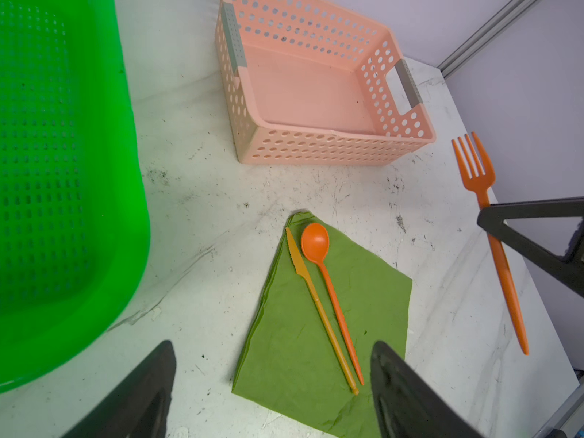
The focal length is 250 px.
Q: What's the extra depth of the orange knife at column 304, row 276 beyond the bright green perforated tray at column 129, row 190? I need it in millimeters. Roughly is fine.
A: 146mm
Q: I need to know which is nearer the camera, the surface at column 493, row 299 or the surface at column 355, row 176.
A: the surface at column 355, row 176
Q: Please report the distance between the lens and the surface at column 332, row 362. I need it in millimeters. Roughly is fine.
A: 275mm
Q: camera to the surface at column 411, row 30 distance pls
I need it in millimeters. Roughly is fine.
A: 589mm
